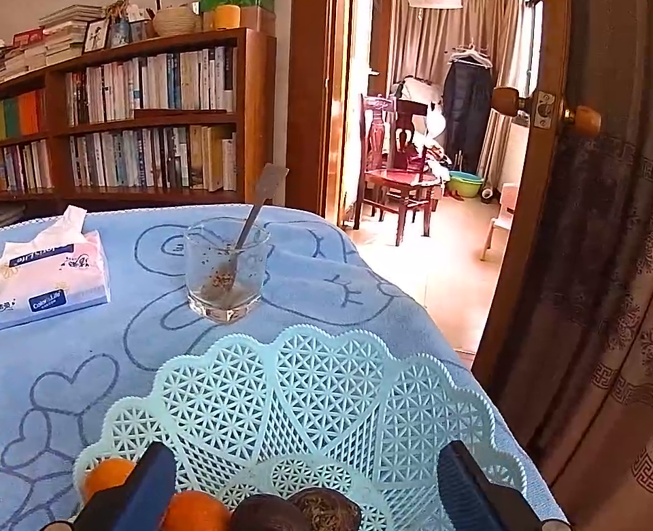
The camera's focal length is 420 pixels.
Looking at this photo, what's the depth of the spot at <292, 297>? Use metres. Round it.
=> Its depth is about 0.4 metres.
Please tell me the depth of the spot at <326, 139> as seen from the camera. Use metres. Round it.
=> About 1.4 metres from the camera.
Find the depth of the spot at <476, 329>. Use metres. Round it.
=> Around 1.9 metres.
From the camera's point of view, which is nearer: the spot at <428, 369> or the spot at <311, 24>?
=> I'd say the spot at <428, 369>.
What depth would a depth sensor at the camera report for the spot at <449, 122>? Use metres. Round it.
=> It's about 4.3 metres away.
